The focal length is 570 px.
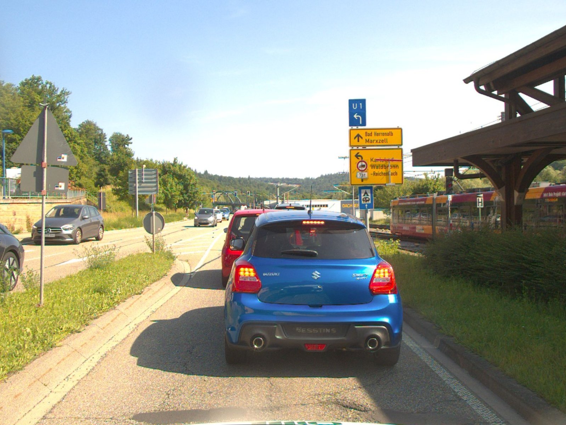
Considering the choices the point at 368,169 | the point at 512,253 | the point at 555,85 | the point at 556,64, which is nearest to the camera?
the point at 512,253

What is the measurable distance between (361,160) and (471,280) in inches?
373

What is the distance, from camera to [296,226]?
554cm

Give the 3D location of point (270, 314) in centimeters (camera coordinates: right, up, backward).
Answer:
(-11, -88, -520)

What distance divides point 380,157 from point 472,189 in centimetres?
1883

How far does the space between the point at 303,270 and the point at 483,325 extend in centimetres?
273

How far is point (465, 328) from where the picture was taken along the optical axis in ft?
21.5

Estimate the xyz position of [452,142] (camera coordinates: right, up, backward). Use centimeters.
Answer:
(370, 145, -1253)

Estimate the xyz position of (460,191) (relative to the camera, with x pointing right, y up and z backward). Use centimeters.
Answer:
(1225, 137, -3993)

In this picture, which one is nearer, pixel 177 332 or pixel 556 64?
pixel 177 332

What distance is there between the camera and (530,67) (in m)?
13.1

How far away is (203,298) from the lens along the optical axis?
9.65 m

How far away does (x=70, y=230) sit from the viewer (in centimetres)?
2272

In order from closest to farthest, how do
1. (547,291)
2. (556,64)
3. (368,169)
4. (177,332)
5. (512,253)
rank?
(177,332)
(547,291)
(512,253)
(556,64)
(368,169)

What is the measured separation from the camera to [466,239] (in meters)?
11.2

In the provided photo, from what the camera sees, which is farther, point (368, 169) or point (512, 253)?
point (368, 169)

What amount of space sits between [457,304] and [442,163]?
24.8 ft

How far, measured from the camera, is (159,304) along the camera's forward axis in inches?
357

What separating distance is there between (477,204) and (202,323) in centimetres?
2531

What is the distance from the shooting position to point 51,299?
811cm

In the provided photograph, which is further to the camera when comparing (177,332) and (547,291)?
(547,291)

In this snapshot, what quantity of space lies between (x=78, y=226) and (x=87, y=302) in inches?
633

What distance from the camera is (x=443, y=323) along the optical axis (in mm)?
6988
